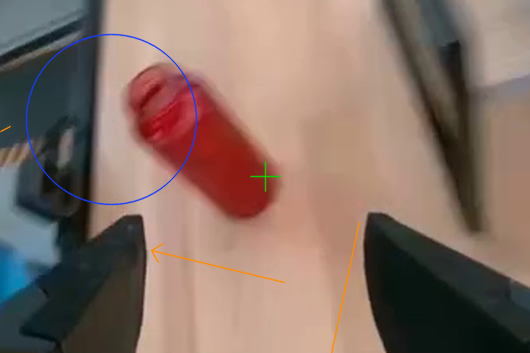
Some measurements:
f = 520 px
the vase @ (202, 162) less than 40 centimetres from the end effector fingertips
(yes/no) Yes
